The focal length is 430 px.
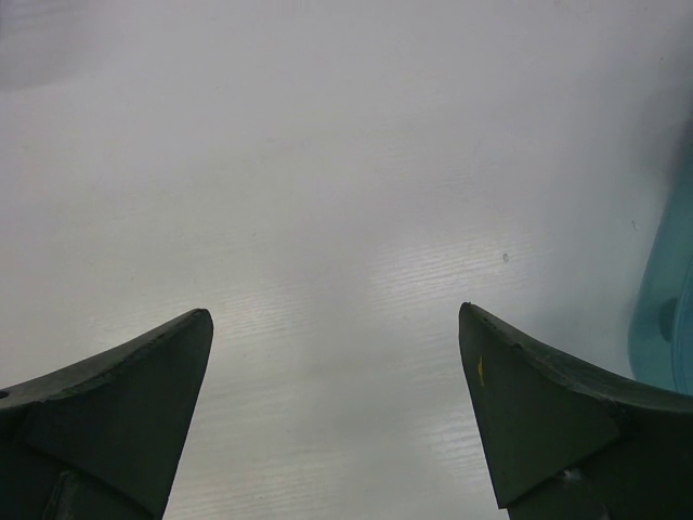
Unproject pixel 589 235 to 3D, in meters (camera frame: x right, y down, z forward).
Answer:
(0.161, -0.018, 0.284)

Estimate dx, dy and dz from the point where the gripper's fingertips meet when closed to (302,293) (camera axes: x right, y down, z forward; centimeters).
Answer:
(-2.5, 0.0, 12.9)

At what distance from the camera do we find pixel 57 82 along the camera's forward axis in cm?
30.4

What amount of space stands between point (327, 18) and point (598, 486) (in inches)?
13.01

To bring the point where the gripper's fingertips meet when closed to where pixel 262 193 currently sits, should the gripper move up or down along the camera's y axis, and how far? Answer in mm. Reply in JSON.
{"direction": "up", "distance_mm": 66}

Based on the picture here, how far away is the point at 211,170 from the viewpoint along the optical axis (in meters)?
0.292

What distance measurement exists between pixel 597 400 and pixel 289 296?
0.223 m

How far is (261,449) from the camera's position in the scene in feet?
0.858

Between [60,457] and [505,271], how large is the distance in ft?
0.850

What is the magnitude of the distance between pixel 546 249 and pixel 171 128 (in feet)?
0.883

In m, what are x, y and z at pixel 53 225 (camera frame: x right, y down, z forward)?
(-0.199, -0.025, 0.286)

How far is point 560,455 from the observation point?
0.078 m

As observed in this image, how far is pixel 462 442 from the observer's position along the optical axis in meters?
0.262

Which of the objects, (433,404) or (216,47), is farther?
(216,47)

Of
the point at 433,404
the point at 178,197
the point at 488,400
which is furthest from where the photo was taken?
the point at 178,197

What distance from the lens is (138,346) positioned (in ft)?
0.347

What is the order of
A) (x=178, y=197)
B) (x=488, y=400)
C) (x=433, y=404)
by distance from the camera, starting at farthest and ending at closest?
(x=178, y=197) > (x=433, y=404) > (x=488, y=400)

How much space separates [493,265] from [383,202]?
0.274 feet

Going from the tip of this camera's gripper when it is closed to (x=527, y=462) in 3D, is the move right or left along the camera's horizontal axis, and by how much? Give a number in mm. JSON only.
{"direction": "right", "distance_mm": 44}

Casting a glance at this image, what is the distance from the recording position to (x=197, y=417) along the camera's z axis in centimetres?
26.5

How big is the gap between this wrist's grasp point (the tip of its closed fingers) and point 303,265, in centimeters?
13.5

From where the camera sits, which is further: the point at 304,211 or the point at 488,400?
the point at 304,211

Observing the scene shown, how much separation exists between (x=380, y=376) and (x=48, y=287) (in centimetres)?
22.5

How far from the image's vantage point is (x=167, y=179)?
0.955 feet

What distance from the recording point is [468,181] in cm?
29.0

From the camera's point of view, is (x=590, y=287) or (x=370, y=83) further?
(x=370, y=83)

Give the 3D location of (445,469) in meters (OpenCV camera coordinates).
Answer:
(0.059, 0.126, 0.259)
